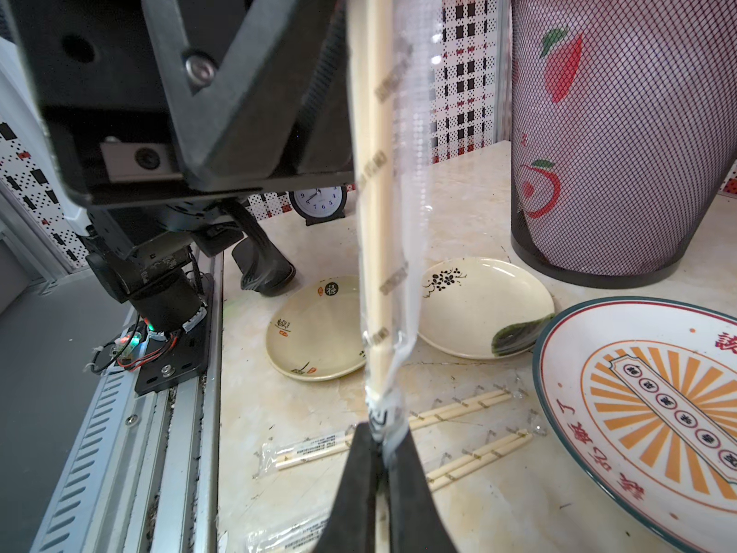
farther item, the large patterned plate located at 680,406 vs the spot at pixel 93,245: spot at pixel 93,245
distance between the spot at pixel 93,245 and the large patterned plate located at 680,406 (cm): 51
farther object (the spot at pixel 431,505 | the spot at pixel 588,497): spot at pixel 588,497
